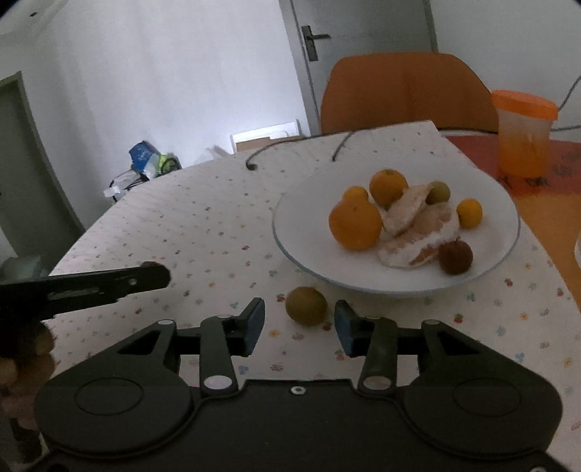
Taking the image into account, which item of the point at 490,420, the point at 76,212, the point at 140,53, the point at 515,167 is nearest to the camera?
the point at 490,420

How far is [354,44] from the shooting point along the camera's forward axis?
1.285 m

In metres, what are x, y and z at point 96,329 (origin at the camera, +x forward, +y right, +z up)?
(0.217, -0.215, -0.094)

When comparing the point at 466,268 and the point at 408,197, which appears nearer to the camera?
the point at 466,268

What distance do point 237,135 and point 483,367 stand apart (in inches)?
74.09

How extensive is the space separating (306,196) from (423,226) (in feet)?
0.385

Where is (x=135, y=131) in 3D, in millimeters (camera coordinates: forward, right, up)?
(1741, -1289, 860)

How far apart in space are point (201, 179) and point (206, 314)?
1.121 feet

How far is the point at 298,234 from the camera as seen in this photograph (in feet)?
0.742

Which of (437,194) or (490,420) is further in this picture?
(437,194)

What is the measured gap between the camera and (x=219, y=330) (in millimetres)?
87

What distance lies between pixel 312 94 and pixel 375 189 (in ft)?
4.976

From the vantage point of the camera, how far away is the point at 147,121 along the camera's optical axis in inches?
66.64

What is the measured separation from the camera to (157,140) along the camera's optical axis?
1.788 meters

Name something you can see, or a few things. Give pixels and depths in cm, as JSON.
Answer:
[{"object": "tablecloth", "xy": [203, 232], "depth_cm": 31.5}]

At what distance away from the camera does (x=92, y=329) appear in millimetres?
216

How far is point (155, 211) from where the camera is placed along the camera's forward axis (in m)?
0.413

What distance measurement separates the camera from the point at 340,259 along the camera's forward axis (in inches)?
8.37
